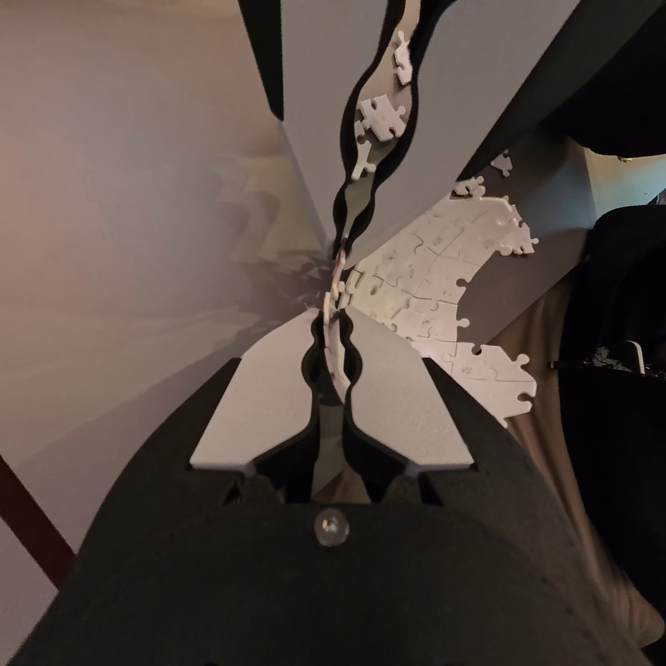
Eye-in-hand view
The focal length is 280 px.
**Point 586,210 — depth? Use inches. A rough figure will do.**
Roughly 12 inches.

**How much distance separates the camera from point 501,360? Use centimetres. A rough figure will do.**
The depth is 16 centimetres.

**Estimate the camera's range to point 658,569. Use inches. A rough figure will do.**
8 inches or so.

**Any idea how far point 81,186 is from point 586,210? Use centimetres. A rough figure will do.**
It's about 43 centimetres.

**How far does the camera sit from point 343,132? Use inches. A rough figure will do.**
The depth is 3 inches.

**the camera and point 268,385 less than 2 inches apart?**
no

